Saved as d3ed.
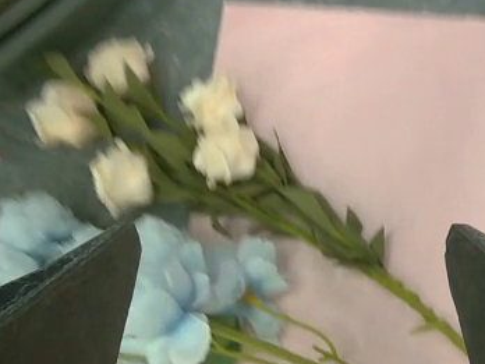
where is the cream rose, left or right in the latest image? Left
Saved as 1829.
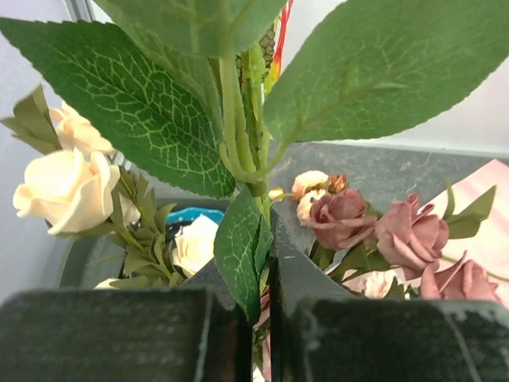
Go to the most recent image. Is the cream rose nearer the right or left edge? Left
